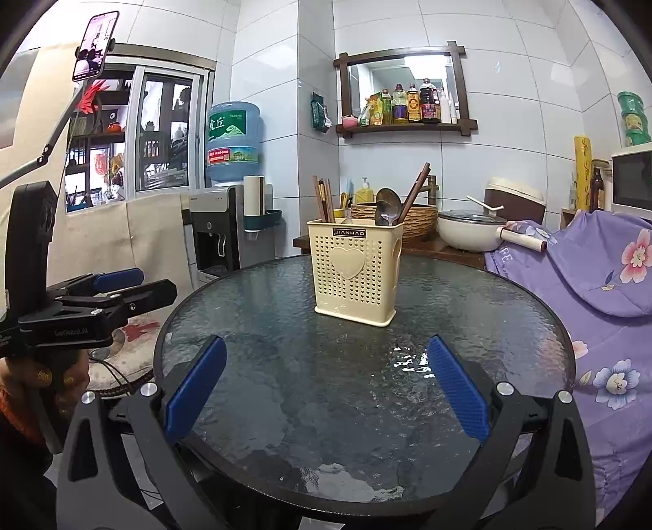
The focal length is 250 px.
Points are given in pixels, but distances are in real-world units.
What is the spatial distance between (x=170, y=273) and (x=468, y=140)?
164.6 centimetres

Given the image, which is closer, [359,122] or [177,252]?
[177,252]

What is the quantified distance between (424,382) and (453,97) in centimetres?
135.8

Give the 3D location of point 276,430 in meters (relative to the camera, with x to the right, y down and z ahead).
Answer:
(-0.046, 0.157, 0.195)

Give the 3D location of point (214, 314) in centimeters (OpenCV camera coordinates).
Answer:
(-20.7, 9.5, 43.0)

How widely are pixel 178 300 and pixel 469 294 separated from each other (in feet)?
4.157

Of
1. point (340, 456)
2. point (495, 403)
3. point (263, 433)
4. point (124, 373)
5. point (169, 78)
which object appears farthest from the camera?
point (169, 78)

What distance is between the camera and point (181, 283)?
1148 millimetres

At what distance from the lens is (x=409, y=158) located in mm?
1203

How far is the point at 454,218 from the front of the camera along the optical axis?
792mm

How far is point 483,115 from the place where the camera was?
932mm

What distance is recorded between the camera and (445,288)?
1.688 feet

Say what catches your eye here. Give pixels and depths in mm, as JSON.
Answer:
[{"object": "metal spoon", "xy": [387, 210], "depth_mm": 354}, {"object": "longer wooden handle", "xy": [416, 188], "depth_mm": 365}]

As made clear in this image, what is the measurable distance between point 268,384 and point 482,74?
1566mm

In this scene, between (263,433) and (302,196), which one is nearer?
(263,433)

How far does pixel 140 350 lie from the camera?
44.5 cm

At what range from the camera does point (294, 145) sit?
1067 mm

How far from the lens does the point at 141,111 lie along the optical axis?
808 millimetres
